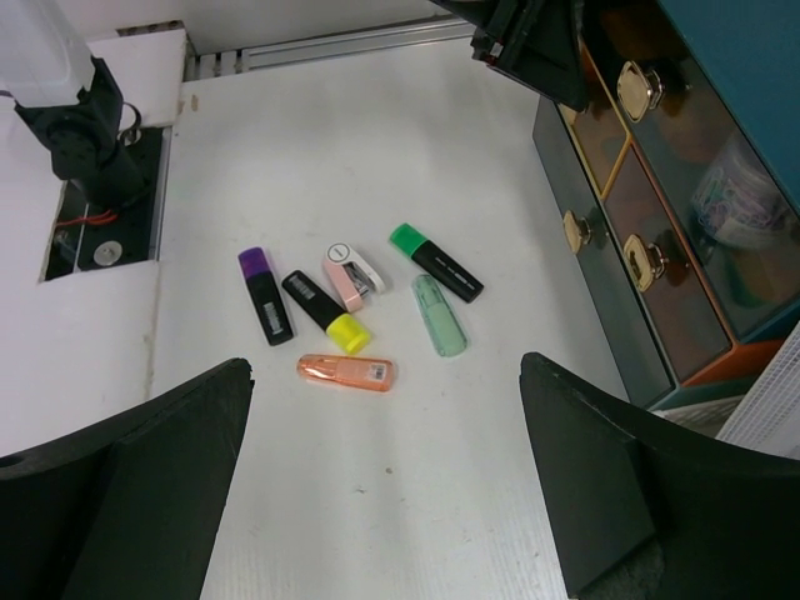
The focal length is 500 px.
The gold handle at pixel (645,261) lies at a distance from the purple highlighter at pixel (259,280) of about 33.1 centimetres.
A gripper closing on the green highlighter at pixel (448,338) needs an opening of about 2.7 centimetres.
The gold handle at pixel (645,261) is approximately 2.6 centimetres in width.
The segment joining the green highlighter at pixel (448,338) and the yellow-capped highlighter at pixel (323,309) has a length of 11.7 centimetres.
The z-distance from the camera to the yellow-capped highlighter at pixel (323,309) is 45.3 centimetres.
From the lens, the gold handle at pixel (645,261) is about 32.7 centimetres away.
